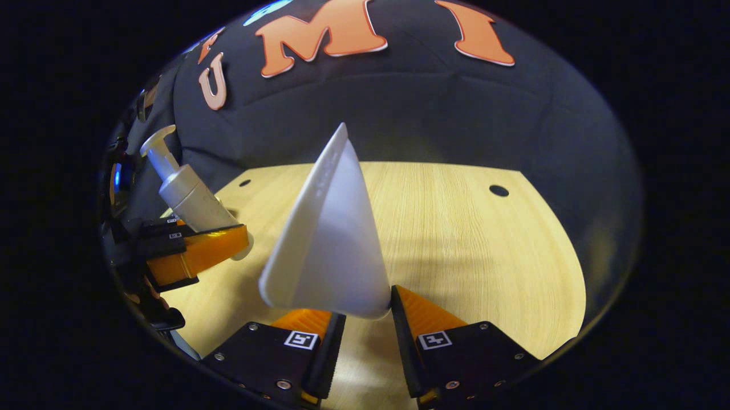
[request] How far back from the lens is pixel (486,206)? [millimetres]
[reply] 329 mm
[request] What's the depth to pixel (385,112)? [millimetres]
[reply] 391 mm
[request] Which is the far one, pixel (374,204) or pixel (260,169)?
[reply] pixel (260,169)
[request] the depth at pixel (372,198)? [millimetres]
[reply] 403 mm
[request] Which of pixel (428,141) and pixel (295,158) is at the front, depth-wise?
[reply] pixel (428,141)
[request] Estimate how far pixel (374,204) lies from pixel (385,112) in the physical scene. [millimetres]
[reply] 262 mm
